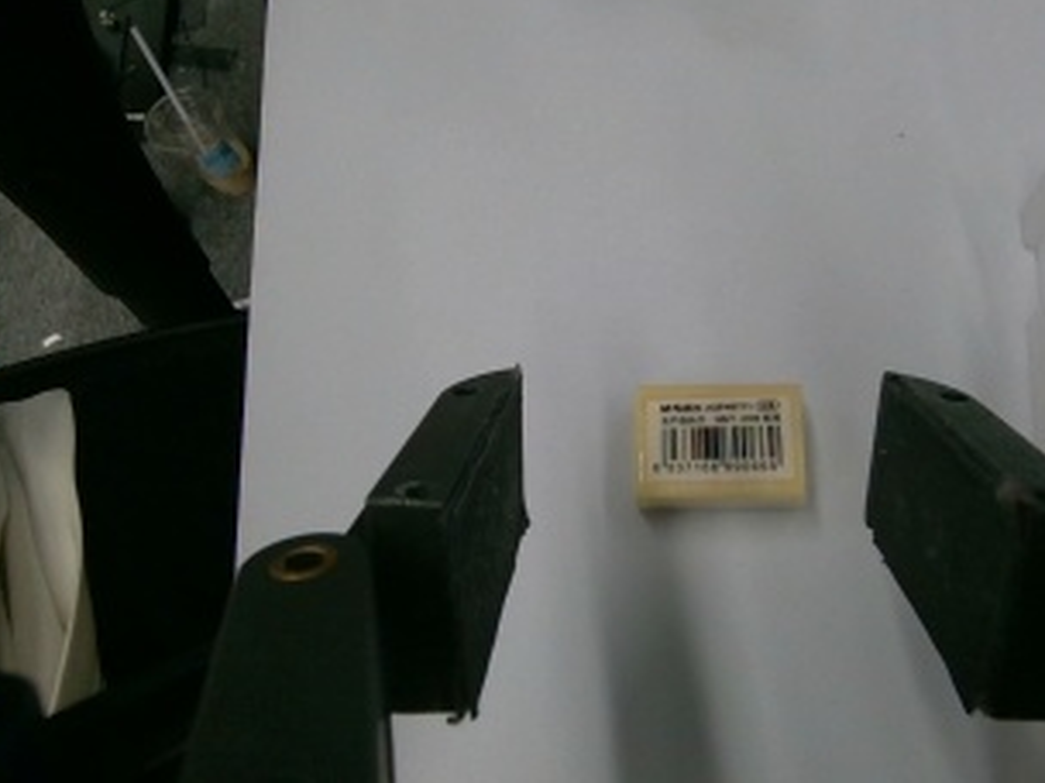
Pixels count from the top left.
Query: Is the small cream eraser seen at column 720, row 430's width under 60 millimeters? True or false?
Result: true
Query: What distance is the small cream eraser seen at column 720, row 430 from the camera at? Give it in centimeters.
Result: 14.2 centimeters
